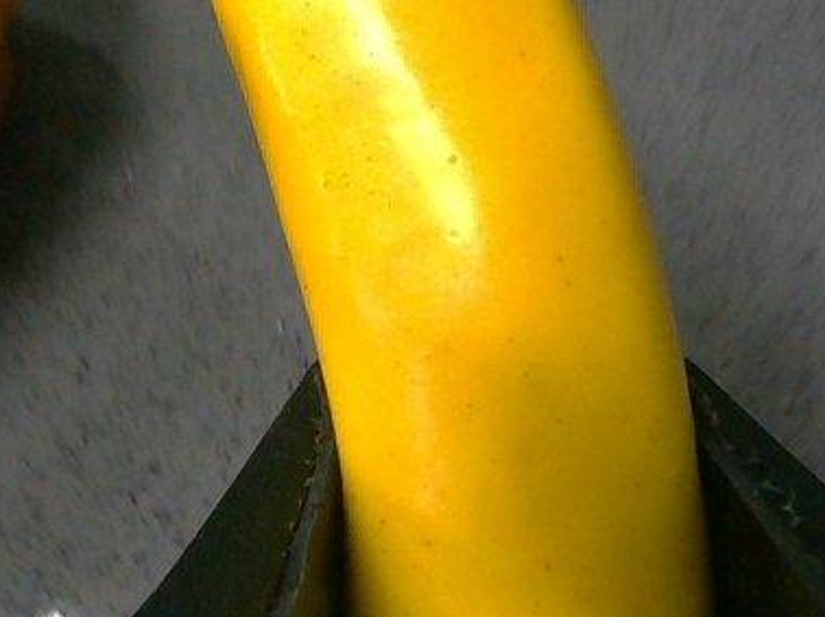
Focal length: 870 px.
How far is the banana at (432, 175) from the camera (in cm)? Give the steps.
True span ≈ 3.2 cm
Endpoints: (281, 208), (620, 135)
Span in the image = √((620 - 281)² + (208 - 135)²) = 347 px
Distance from the camera = focal length × true span / span in the image = 870 × 3.2 / 347 = 8.0 cm
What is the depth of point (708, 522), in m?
0.08
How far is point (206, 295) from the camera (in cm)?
26.5
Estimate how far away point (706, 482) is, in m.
0.08
